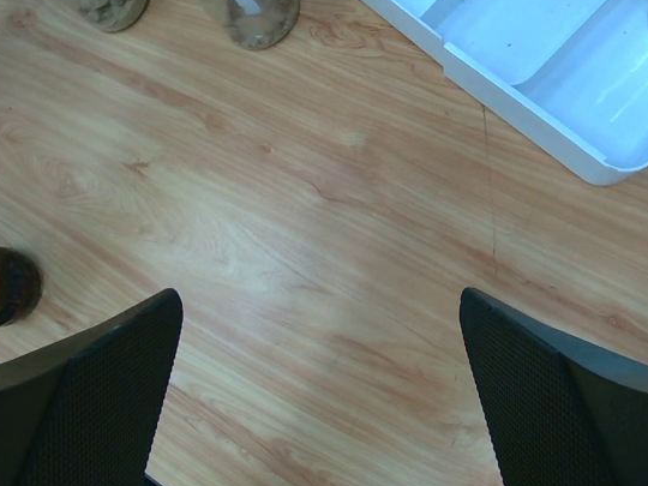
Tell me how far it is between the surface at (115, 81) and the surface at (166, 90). About 5.1 cm apart.
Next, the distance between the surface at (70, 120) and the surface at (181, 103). ~10.8 cm
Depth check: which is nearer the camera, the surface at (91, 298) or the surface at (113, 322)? The surface at (113, 322).
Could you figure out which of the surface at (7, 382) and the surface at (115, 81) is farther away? The surface at (115, 81) is farther.
